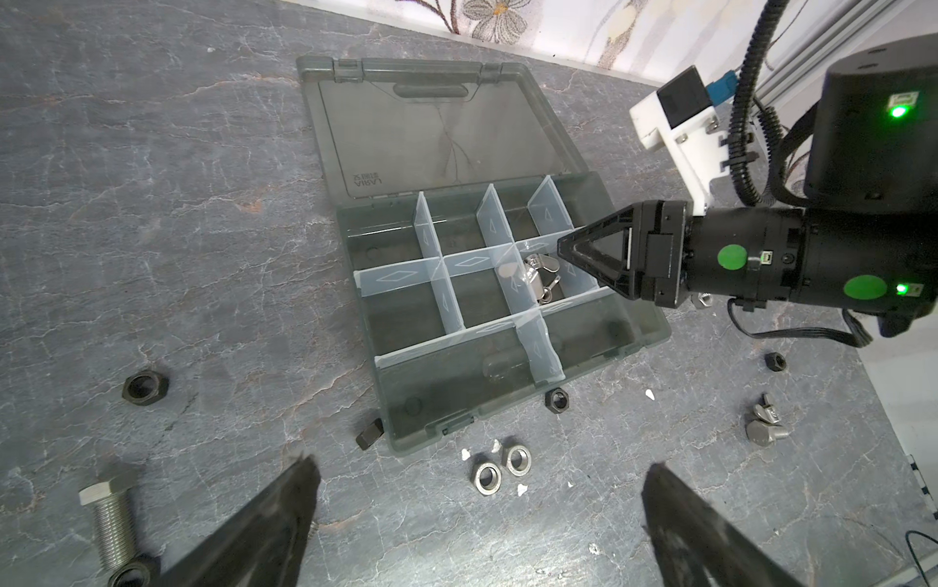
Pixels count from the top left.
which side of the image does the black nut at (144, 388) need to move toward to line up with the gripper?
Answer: Right
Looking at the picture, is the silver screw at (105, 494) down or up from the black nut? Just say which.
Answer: Down
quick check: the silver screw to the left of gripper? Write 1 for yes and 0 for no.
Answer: 1
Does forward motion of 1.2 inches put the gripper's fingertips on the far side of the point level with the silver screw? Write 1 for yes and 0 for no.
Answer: 0
